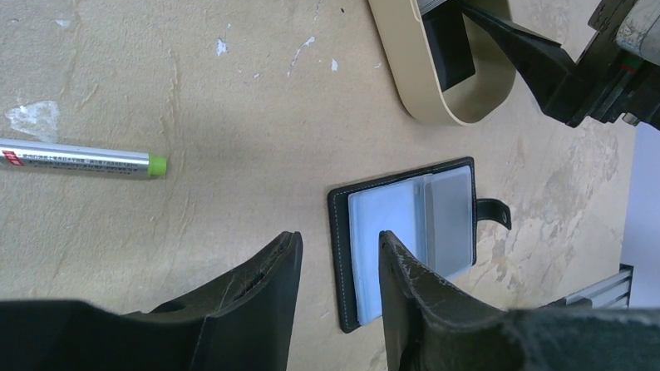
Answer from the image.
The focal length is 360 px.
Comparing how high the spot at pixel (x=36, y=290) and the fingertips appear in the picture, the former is lower.
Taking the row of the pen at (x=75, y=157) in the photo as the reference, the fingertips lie below it.
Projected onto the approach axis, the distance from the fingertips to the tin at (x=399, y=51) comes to 14 cm.
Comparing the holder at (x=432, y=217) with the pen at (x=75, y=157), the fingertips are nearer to the pen.
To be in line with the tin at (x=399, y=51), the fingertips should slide 3 cm to the right.
